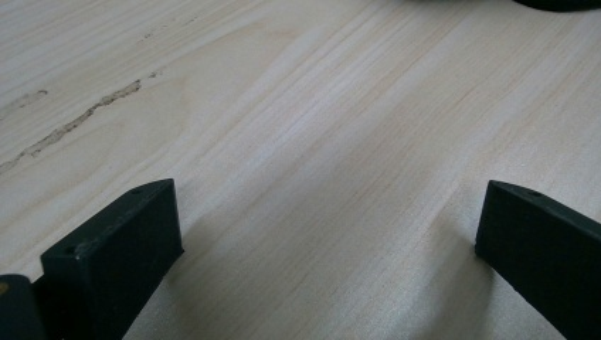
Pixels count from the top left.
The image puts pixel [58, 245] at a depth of 5.5 centimetres.
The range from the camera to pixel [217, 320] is 9.2 centimetres.
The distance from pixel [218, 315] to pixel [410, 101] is 10.6 centimetres.
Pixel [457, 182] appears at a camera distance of 11.0 centimetres.
